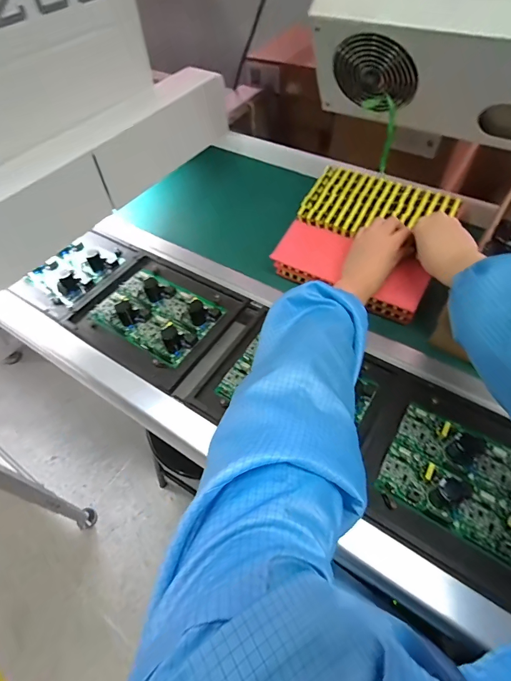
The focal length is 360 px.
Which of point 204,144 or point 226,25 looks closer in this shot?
point 204,144

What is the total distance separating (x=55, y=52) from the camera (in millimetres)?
570

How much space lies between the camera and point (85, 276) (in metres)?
0.744

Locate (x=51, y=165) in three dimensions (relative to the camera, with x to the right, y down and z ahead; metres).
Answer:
(-0.334, -0.286, 0.592)

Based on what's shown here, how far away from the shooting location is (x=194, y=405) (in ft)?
1.835

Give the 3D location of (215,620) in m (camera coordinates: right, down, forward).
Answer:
(-0.018, 0.126, 0.163)

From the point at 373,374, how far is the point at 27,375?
4.772 ft

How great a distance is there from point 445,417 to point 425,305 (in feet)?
0.588

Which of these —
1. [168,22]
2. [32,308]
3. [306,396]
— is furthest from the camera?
[168,22]

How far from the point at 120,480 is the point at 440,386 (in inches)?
42.86

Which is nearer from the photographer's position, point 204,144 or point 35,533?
point 204,144

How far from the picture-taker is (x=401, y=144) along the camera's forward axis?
0.823m

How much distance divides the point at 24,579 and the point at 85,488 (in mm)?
279

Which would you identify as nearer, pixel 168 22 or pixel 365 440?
pixel 365 440

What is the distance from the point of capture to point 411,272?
588 mm

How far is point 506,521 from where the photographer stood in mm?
453

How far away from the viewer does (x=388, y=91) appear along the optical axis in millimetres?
489

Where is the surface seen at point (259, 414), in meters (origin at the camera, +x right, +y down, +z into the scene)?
(0.003, 0.058, 0.282)

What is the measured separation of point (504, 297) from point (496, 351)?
0.055 meters

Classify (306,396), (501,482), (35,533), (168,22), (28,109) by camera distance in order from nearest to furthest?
(306,396) < (501,482) < (28,109) < (35,533) < (168,22)

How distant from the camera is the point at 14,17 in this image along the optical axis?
19.84 inches

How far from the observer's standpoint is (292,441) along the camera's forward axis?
0.833ft

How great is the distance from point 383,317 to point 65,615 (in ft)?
3.815
